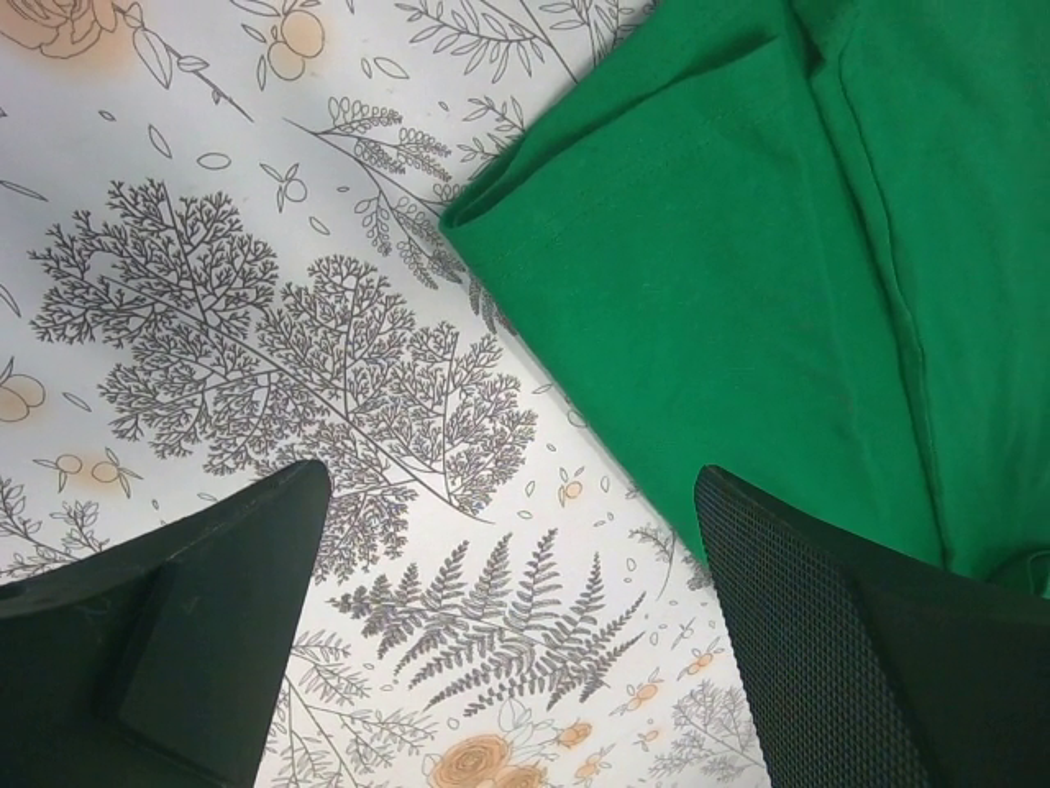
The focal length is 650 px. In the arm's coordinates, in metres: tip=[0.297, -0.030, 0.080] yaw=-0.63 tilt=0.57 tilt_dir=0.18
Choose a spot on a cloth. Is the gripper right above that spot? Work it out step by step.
Cloth: at (781, 212)
Where the gripper would land: (424, 368)
Offset right in the picture ≈ 0.127 m
Offset up in the picture ≈ 0.041 m
Picture right, in the arm's axes = (cos(yaw), sin(yaw)) = (cos(-0.63), sin(-0.63)) = (0.808, -0.589)
Picture up, in the arm's axes = (-sin(yaw), cos(yaw)) = (0.589, 0.808)
Move = offset right × picture right + offset up × picture up = 0.127 × (0.808, -0.589) + 0.041 × (0.589, 0.808) = (0.127, -0.042) m
Goal = tip + move = (0.297, -0.030) + (0.127, -0.042) = (0.424, -0.072) m
Distance to move = √(0.127² + (-0.042)²) = 0.134 m
Lined up (within 0.02 m)? 0.134 ≥ 0.02, so no
